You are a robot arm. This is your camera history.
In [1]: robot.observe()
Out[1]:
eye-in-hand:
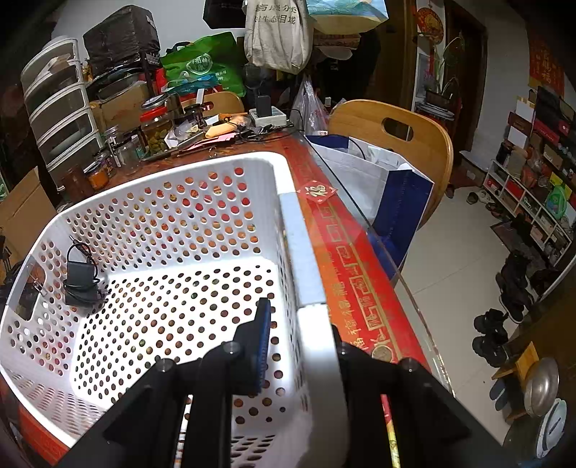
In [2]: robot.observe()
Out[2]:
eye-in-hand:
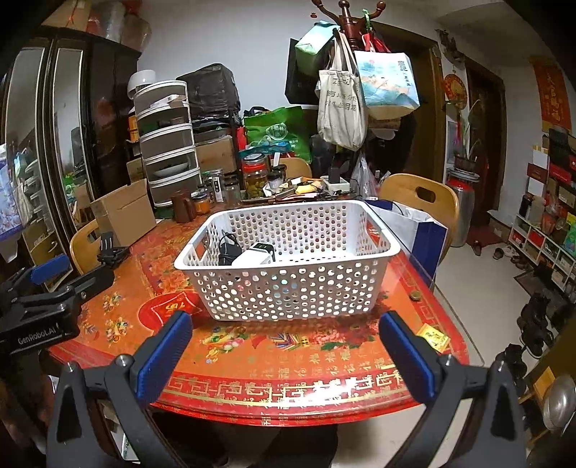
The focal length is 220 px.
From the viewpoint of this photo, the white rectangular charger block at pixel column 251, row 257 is 0.41 m away.
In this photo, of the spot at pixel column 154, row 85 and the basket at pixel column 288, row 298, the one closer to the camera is the basket at pixel column 288, row 298.
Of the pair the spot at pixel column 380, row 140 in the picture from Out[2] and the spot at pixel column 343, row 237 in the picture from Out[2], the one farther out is the spot at pixel column 380, row 140 in the picture from Out[2].
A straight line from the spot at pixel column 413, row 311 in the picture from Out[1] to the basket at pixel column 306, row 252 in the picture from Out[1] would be 0.18 m long.
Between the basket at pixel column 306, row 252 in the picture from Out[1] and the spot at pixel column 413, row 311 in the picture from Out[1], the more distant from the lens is the spot at pixel column 413, row 311 in the picture from Out[1].
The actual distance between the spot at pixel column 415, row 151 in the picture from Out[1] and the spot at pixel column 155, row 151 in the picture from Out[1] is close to 0.71 m.
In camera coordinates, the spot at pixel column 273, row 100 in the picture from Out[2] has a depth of 1.42 m.
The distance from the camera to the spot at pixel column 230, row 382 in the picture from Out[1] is 0.07 m.
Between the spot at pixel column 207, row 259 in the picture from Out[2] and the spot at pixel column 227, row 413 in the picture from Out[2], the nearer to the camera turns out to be the spot at pixel column 227, row 413 in the picture from Out[2].
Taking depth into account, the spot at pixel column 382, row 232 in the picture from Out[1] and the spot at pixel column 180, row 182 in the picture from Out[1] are 0.49 m apart.
